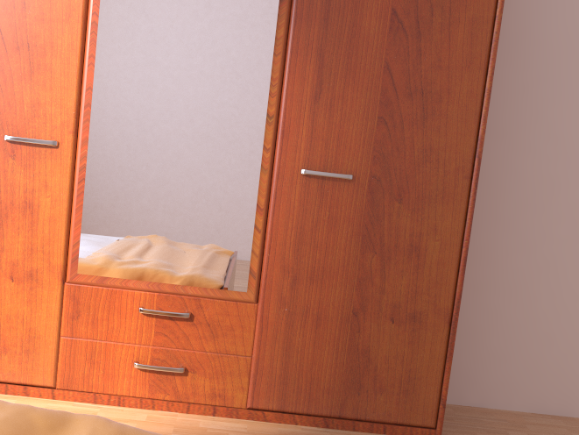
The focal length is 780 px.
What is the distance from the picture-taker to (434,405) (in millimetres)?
2780

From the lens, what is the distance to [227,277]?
8.90ft

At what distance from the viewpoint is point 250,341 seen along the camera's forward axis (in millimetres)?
2746

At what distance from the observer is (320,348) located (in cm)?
275

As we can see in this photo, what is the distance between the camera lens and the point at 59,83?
2647 millimetres

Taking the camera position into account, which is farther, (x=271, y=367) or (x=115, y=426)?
(x=271, y=367)

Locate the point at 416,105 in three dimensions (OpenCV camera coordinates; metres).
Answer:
(0.43, -0.38, 2.69)

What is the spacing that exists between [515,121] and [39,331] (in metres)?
2.01

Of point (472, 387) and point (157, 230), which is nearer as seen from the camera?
point (157, 230)

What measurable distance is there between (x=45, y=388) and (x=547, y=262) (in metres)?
2.04

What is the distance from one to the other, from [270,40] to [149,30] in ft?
1.34

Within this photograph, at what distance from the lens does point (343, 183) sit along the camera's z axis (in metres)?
2.71

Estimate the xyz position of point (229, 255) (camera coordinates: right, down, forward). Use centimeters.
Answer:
(-21, 13, 271)

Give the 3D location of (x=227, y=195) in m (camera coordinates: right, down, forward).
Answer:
(-0.22, -0.08, 2.69)

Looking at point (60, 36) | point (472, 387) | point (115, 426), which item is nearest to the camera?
point (115, 426)

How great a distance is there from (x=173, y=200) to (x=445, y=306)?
40.4 inches

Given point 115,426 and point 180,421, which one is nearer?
point 115,426

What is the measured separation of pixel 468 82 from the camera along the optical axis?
8.83 feet

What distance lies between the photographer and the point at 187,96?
266cm

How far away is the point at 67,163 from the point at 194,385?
90 cm

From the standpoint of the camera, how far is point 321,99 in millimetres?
2681

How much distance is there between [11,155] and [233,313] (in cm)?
94

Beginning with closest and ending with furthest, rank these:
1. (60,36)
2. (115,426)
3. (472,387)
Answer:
(115,426) < (60,36) < (472,387)
